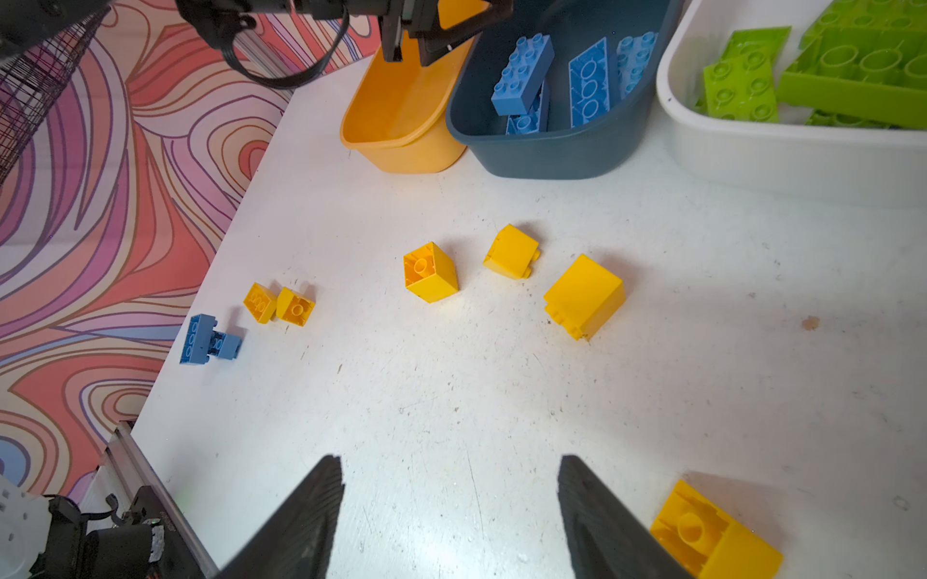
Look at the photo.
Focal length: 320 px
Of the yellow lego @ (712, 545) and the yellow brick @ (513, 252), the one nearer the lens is the yellow lego.
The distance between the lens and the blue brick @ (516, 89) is 28.1 centimeters.
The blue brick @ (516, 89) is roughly 3.5 centimeters across.
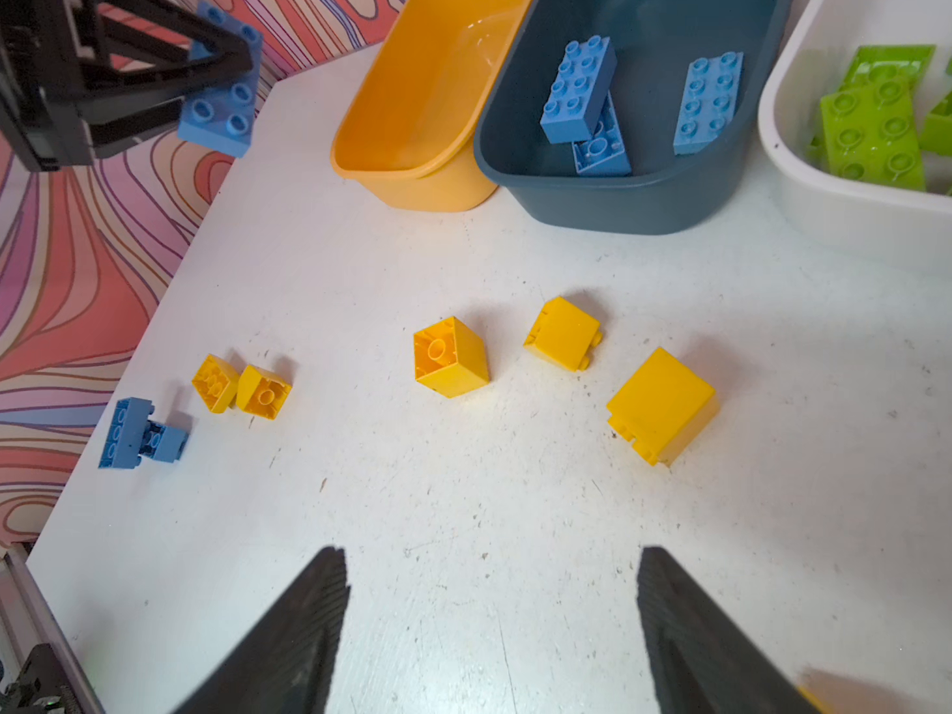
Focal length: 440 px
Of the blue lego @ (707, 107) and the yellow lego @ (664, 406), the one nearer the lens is the yellow lego.
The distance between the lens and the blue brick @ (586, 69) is 28.8 centimeters.
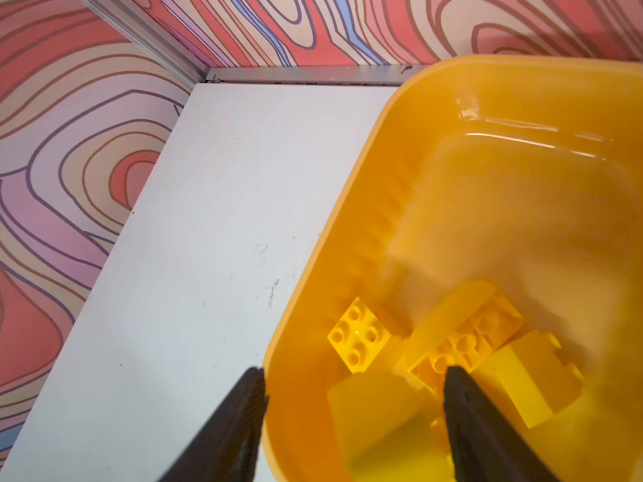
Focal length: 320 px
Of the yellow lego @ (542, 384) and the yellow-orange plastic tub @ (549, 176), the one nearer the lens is the yellow lego.
